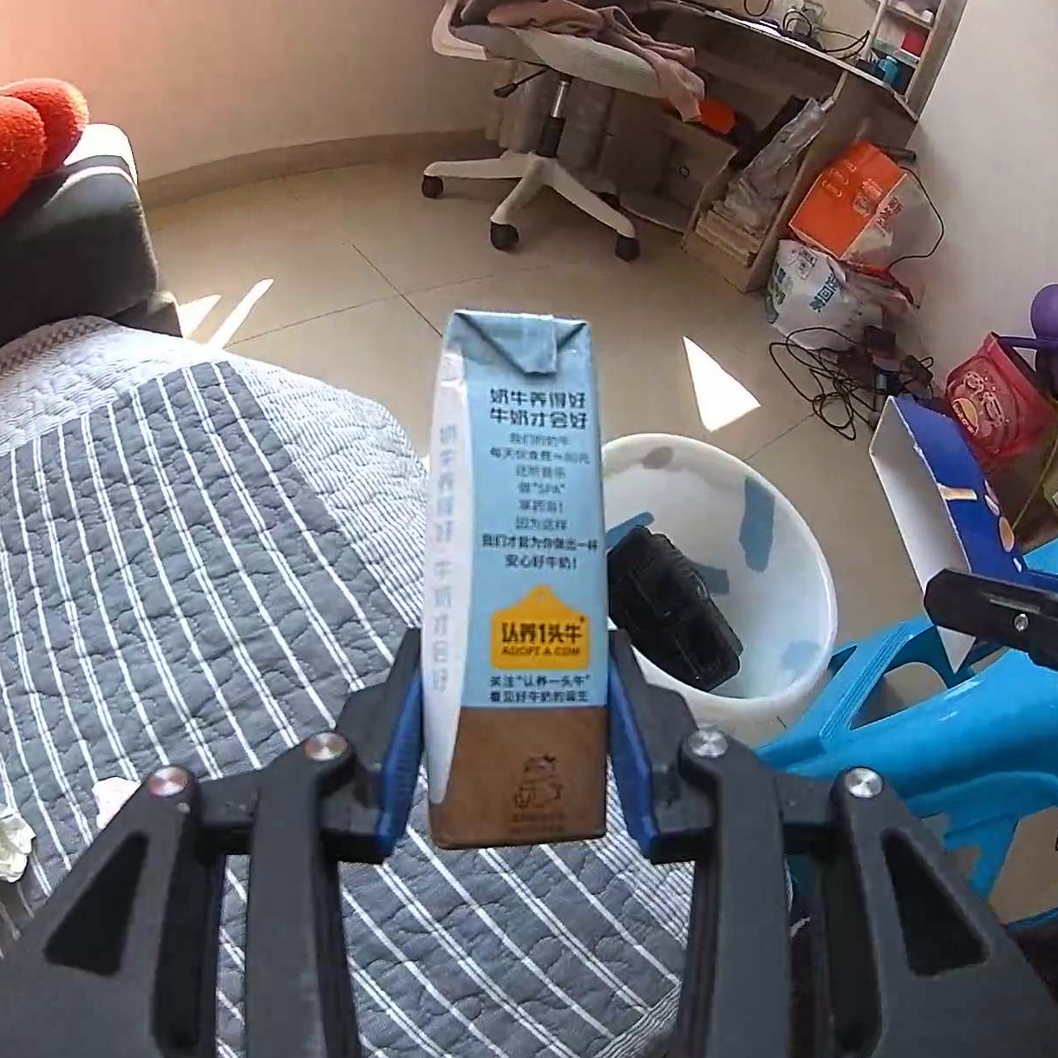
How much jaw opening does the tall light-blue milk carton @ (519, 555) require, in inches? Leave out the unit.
1.4
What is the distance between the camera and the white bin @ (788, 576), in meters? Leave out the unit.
0.328
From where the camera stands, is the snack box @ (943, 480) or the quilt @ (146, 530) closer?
snack box
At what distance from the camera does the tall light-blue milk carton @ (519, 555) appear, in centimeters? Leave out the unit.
10.2
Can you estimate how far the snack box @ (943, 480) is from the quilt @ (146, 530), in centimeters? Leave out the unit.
38.0
